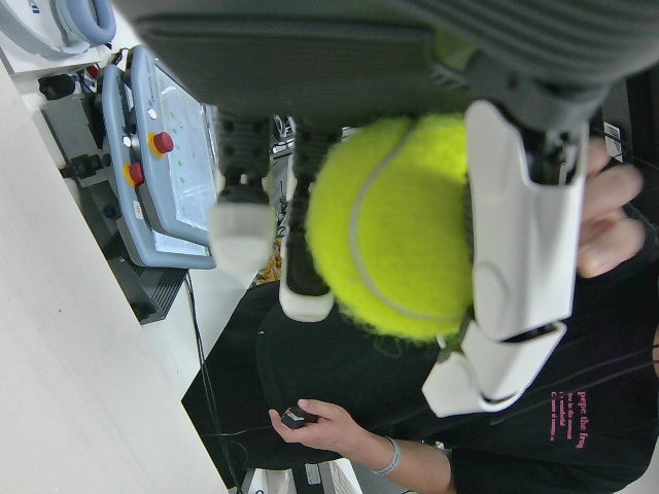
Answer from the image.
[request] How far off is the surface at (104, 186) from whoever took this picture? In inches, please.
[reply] The surface at (104, 186) sits about 24.5 inches away.
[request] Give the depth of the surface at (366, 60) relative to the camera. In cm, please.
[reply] Approximately 8.4 centimeters.
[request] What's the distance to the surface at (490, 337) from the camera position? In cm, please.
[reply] 9.6 centimeters.
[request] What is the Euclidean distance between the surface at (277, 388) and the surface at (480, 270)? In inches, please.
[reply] About 32.1 inches apart.
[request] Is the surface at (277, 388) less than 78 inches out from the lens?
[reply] yep
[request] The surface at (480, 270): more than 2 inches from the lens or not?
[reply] yep
